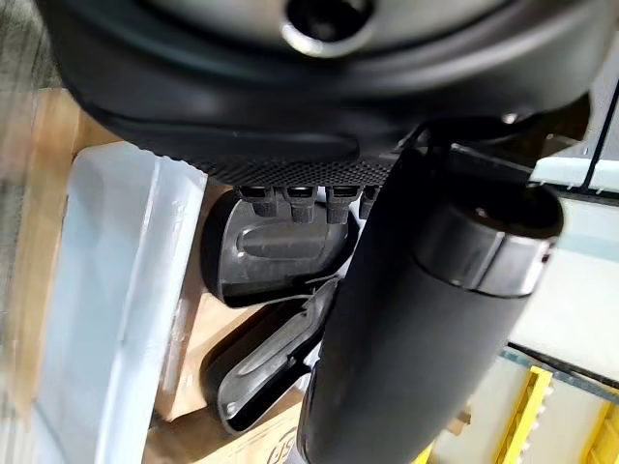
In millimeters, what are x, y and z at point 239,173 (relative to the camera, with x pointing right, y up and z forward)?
(-26, 22, 92)

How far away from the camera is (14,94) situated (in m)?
0.42

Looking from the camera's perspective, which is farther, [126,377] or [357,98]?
[126,377]

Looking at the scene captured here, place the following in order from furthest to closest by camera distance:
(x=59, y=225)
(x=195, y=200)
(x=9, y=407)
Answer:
(x=9, y=407) → (x=59, y=225) → (x=195, y=200)

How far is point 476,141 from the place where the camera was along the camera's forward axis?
5.9 centimetres

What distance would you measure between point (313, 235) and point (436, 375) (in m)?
0.35

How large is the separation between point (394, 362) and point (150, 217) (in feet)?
0.88

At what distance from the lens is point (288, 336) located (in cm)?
43.9

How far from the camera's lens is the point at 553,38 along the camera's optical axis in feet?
0.12

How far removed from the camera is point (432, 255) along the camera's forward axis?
0.06m

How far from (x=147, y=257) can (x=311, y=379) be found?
0.22 metres

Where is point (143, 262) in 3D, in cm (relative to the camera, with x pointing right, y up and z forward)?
(-16.2, -1.5, 26.6)

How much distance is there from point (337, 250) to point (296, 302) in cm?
10.5

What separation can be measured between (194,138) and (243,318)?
367mm

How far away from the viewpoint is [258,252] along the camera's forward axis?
36.2 centimetres

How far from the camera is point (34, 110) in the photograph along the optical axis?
0.44 m

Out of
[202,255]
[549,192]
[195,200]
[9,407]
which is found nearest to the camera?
[549,192]

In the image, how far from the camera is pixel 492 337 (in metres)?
0.07

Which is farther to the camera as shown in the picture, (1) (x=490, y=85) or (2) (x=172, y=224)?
(2) (x=172, y=224)

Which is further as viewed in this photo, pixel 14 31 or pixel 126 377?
pixel 14 31

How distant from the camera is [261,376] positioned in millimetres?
417

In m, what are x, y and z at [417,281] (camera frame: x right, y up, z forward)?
(0.021, -0.008, 0.066)

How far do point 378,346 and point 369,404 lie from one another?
2.1cm
